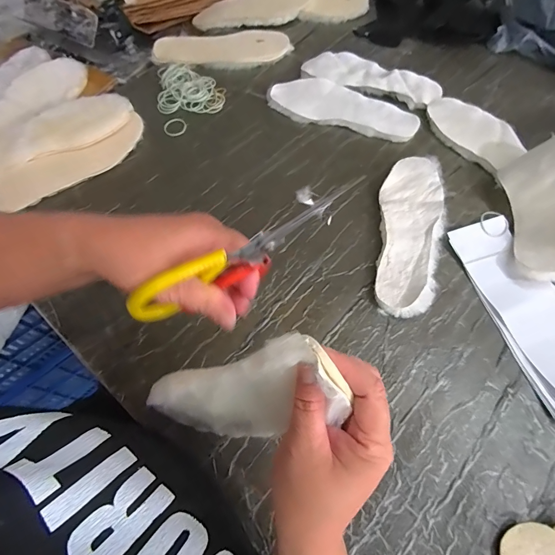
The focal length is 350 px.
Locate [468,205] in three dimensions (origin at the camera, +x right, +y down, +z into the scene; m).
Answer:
(0.298, -0.112, 0.551)

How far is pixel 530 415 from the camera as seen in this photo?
40.7cm

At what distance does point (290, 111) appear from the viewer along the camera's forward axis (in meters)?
0.647

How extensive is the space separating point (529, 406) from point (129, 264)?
0.457 metres

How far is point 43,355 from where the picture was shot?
37.12 inches

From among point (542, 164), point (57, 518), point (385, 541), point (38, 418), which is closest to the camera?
point (57, 518)

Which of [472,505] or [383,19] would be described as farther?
[383,19]

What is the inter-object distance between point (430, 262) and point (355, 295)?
11.1 cm

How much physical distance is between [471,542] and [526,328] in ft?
0.832

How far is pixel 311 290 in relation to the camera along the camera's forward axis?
496mm

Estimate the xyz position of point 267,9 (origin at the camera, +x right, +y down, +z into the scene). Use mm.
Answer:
(-22, -578, 764)

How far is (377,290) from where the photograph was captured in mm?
476

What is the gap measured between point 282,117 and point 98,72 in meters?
0.413

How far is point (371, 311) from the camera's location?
474 millimetres

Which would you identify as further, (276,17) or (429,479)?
(276,17)

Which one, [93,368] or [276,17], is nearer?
[93,368]

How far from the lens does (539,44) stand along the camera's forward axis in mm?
651

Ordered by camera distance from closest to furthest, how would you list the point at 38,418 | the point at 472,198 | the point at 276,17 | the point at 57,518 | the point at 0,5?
1. the point at 57,518
2. the point at 38,418
3. the point at 472,198
4. the point at 276,17
5. the point at 0,5

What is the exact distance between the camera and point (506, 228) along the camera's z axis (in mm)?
514

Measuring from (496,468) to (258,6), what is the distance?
922 mm

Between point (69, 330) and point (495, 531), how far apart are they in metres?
0.544

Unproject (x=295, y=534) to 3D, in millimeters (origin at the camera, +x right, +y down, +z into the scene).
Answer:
(11, 153, 211)

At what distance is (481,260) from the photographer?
0.499m
